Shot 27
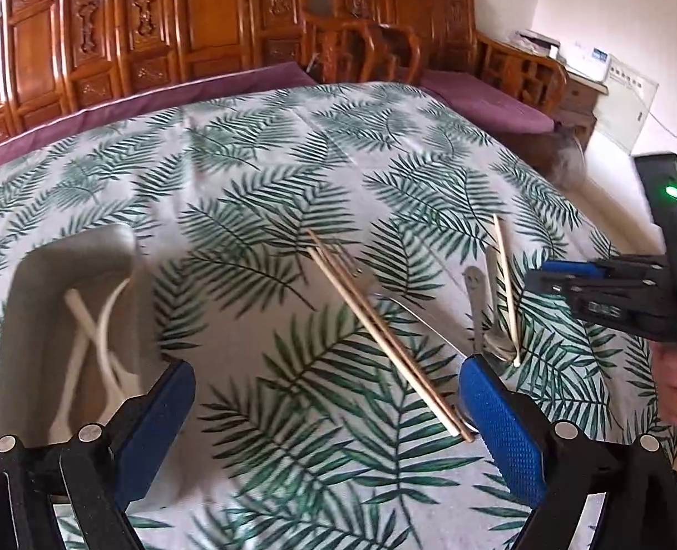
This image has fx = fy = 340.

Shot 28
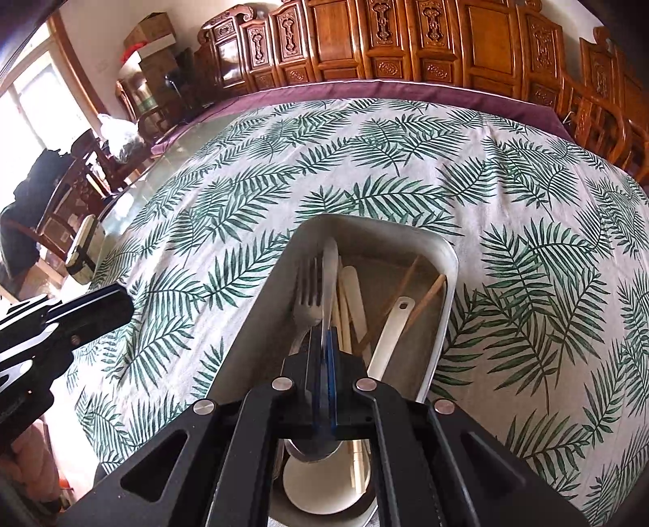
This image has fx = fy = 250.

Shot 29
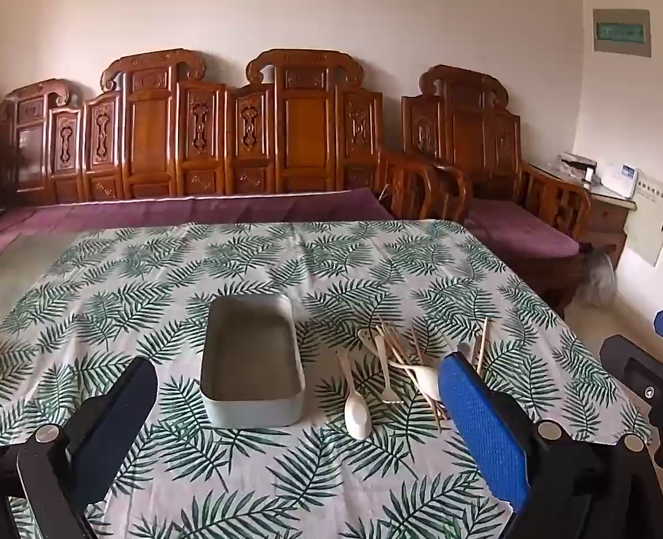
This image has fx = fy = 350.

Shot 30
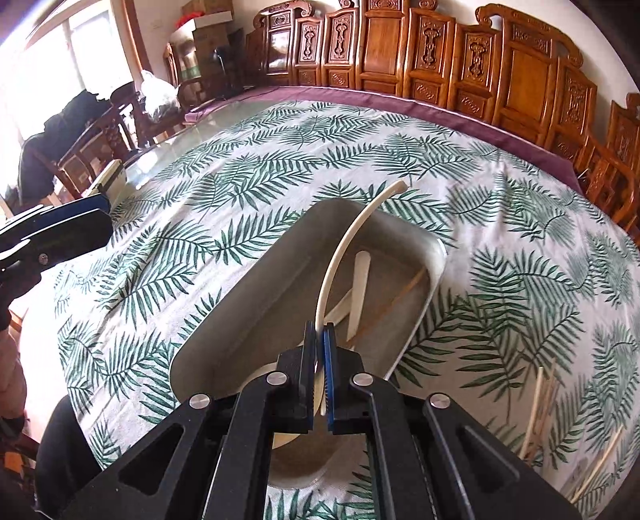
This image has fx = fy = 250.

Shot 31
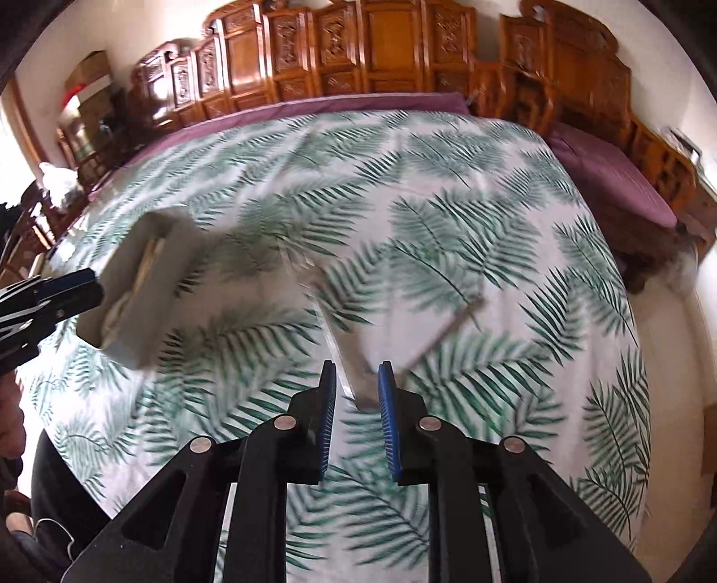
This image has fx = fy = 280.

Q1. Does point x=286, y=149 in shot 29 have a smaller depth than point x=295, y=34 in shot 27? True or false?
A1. false

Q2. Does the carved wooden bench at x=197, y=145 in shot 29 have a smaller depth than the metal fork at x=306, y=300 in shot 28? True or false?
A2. false

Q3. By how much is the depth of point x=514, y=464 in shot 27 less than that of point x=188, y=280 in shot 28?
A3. 19.3 centimeters

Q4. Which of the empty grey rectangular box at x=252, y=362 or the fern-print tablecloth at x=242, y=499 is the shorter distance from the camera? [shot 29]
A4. the fern-print tablecloth

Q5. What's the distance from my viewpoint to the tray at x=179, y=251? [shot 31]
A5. roughly 27.6 centimeters

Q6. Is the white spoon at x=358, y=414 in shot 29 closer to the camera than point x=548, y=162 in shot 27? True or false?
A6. true

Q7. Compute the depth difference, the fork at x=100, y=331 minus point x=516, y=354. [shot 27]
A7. roughly -4.5 centimeters

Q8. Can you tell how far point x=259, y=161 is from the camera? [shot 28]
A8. roughly 37.3 centimeters

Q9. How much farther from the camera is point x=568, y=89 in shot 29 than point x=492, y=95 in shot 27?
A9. 54.1 centimeters

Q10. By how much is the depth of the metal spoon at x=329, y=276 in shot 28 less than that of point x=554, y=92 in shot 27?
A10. 76.5 centimeters

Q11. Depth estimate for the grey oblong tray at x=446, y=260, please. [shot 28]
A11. roughly 15.9 centimeters

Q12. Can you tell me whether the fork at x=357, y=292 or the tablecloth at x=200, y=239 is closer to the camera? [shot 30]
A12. the fork

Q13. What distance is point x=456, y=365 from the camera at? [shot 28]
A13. roughly 15.8 centimeters

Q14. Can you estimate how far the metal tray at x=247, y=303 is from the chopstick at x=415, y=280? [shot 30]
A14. roughly 14.3 centimeters

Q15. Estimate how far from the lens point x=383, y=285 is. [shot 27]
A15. roughly 28.2 centimeters

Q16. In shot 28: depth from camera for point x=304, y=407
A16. roughly 7.3 centimeters

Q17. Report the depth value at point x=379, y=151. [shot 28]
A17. roughly 31.5 centimeters

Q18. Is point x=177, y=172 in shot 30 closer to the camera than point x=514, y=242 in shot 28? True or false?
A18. false

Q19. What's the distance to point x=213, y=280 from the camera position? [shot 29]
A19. roughly 65.0 centimeters

